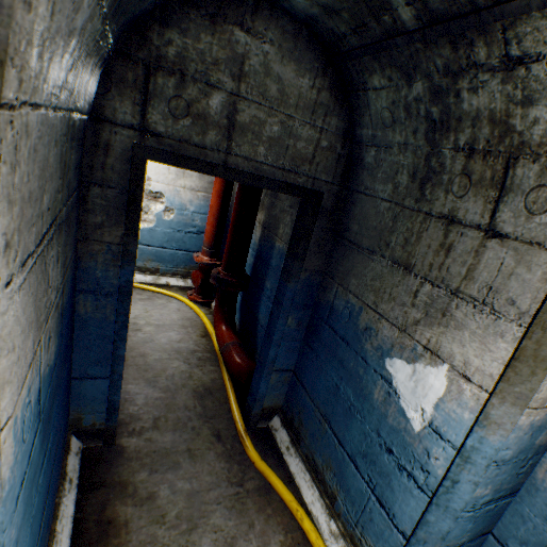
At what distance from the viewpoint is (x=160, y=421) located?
116 inches

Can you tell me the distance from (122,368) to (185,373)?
134 centimetres

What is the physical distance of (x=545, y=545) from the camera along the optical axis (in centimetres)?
162

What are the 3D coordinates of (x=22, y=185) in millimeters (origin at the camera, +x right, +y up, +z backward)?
(-503, 173, -732)

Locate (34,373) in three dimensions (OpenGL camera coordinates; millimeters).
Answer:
(-707, -300, -1035)

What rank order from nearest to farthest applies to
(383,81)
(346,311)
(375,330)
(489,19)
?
(489,19) → (383,81) → (375,330) → (346,311)

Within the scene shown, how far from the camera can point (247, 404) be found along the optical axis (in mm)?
3132

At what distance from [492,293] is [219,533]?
86.8 inches

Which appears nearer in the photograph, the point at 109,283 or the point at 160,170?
the point at 109,283

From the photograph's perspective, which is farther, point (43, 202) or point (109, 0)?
point (109, 0)

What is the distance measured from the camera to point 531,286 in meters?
1.34

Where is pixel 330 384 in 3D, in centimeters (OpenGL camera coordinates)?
(44, -85, -250)

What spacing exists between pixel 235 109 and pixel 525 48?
4.70 ft

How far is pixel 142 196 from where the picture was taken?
81.3 inches

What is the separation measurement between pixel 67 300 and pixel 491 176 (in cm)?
208

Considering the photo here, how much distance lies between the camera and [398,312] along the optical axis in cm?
198

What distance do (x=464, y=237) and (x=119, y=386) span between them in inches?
94.6

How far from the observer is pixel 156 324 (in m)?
4.52

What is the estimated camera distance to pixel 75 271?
1.99m

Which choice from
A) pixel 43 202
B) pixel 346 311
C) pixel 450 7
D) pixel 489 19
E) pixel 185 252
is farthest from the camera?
pixel 185 252

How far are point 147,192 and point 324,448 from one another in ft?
14.3

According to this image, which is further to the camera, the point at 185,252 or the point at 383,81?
the point at 185,252

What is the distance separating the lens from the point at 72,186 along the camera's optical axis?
62.8 inches
